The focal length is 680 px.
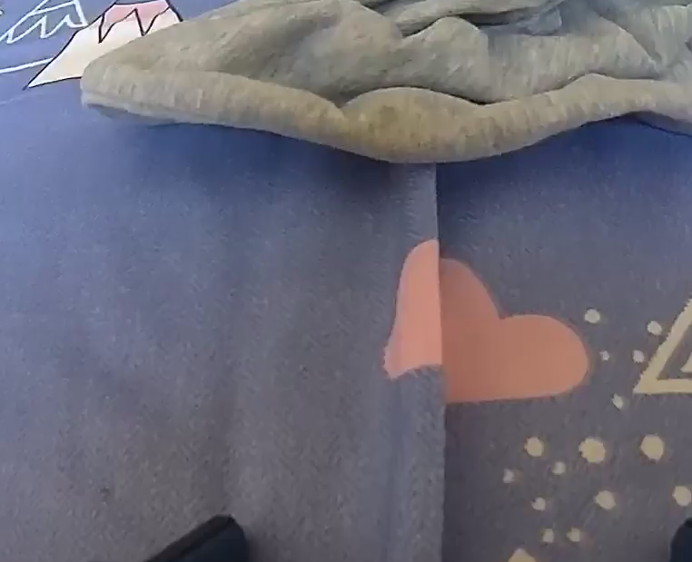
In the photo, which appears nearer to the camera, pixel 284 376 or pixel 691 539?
pixel 691 539

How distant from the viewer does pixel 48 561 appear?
14.4 cm

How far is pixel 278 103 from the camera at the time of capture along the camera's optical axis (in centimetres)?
18.9

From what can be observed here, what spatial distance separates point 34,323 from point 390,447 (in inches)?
4.53

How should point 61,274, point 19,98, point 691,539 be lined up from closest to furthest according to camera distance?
point 691,539 < point 61,274 < point 19,98

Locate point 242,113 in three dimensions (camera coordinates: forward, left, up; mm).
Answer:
(191, 31, 49)

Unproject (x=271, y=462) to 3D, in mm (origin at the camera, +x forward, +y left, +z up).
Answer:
(153, 18, -42)

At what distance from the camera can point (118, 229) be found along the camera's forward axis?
0.210 meters

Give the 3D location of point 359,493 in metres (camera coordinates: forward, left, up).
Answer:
(0.146, -0.002, -0.047)

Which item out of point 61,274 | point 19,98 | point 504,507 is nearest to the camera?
point 504,507

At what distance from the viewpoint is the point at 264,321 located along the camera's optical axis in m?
0.179

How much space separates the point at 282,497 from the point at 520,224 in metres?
0.102

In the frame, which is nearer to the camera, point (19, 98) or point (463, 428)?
point (463, 428)

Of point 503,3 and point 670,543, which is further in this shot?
point 503,3

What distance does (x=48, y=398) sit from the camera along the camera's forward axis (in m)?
0.173

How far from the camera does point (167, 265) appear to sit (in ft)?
0.646

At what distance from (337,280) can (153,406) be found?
6.0 centimetres

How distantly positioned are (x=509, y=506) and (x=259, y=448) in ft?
0.196

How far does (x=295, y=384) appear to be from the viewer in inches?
6.54

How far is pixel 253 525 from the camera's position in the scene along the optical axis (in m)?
0.144

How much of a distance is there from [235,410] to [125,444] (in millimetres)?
30

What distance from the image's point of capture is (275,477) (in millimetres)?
151

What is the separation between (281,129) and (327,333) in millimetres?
61
